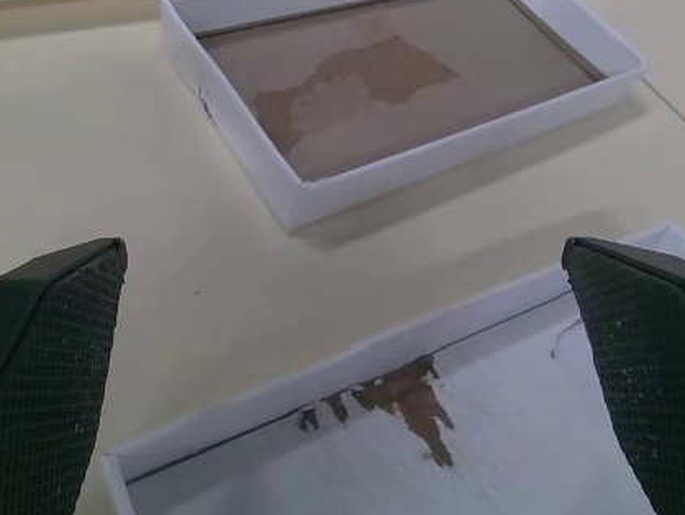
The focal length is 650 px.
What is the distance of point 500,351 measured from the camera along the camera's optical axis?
0.682ft

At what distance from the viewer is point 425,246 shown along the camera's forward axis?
8.84 inches

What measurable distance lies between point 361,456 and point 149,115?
13.5 centimetres

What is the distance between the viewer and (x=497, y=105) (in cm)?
28.0

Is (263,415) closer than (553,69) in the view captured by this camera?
Yes

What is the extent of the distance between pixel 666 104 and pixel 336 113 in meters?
0.179

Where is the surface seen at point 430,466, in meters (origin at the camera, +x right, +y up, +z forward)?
(0.023, -0.056, 0.180)

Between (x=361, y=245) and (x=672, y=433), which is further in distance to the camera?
(x=361, y=245)

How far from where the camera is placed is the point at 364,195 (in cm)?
22.0

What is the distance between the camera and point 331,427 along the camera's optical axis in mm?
177

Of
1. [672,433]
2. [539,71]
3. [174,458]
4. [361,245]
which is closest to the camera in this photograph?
[672,433]

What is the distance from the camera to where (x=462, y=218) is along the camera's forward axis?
238 millimetres

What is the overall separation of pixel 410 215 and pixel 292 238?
4.6 cm

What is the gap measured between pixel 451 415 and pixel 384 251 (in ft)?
0.188

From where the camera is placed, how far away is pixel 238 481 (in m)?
0.162

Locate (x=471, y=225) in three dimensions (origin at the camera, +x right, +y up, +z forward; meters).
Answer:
(0.046, 0.012, 0.237)

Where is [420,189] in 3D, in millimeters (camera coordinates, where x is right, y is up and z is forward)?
(28, 25, 239)

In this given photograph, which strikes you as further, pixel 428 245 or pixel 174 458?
pixel 428 245

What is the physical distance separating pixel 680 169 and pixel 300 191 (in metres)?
0.191

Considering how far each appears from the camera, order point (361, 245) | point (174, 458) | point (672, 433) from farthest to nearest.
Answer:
point (361, 245)
point (174, 458)
point (672, 433)

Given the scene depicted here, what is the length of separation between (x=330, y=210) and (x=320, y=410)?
6.8cm

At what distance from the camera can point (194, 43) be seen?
0.216 meters

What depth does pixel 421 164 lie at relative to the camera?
22.7cm
